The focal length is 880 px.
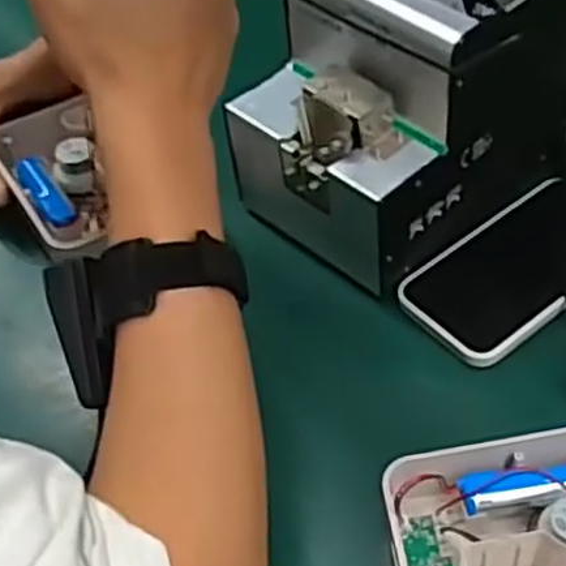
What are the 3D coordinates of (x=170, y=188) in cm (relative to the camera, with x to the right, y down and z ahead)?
(-4.9, -4.1, 40.5)

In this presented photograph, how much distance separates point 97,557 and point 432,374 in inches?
9.45

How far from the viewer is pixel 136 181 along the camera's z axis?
15.87 inches

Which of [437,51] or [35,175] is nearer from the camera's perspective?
[437,51]

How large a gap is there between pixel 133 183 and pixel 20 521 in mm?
161

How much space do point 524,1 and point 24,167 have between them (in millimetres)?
324

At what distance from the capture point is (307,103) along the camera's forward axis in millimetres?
503

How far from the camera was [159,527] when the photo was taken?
0.325m

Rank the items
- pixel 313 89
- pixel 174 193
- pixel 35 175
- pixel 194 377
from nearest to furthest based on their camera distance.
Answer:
1. pixel 194 377
2. pixel 174 193
3. pixel 313 89
4. pixel 35 175

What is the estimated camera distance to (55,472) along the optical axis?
1.091 feet

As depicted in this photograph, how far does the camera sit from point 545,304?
1.619 feet

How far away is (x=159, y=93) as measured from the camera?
1.361 feet

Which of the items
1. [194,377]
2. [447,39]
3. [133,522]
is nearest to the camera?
[133,522]

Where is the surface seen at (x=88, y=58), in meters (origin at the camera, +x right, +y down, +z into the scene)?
(-0.084, -0.097, 0.412)

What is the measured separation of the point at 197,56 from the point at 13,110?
225 millimetres

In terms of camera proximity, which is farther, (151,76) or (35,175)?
(35,175)

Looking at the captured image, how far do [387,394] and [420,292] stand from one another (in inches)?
2.54

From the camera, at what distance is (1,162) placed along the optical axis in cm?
58.4

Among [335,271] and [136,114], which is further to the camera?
[335,271]

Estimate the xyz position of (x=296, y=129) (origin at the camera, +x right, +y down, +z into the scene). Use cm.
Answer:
(0.9, -8.5, 50.8)

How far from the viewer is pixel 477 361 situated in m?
0.483

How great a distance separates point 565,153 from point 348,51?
171 mm

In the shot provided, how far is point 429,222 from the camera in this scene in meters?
0.513
